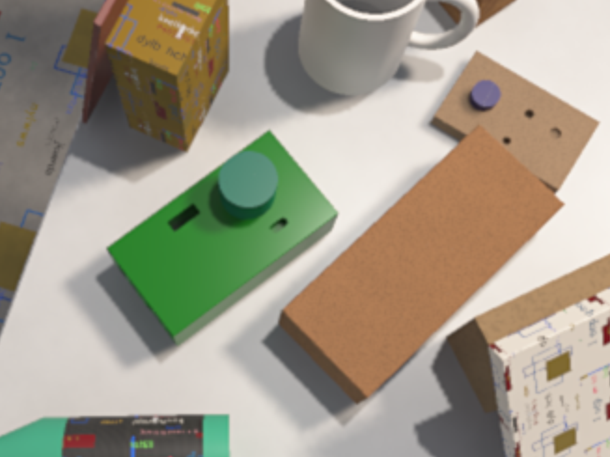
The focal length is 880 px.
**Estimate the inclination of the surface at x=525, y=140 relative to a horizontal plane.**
around 0°

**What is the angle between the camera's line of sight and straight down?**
around 17°

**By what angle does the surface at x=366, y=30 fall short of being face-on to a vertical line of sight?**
around 90°

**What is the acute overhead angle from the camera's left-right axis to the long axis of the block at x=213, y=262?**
around 39°

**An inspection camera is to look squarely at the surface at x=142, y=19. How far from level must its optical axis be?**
around 90°

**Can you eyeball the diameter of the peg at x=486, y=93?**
around 0.02 m

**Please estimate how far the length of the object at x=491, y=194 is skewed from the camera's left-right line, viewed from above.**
around 45°

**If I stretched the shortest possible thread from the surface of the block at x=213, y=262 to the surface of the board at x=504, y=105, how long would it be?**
around 0.10 m

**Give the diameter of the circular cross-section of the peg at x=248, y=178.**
around 0.04 m

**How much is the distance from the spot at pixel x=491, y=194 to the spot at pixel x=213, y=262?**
around 0.18 m

